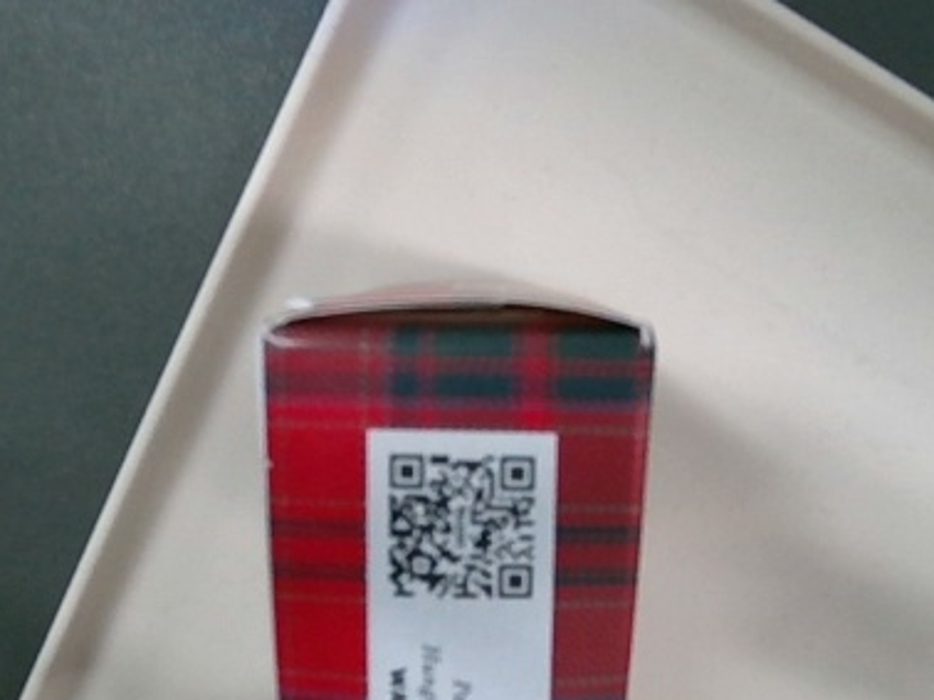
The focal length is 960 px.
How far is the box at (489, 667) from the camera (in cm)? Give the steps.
Real size: about 3.9 cm
Endpoints: (277, 667), (626, 667)
Size in the image = 626 - 277 = 349 px
Depth = focal length * real size / size in the image = 960 * 3.9 / 349 = 10.7 cm
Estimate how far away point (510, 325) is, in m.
0.099
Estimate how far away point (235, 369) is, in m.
0.203
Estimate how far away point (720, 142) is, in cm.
19.8
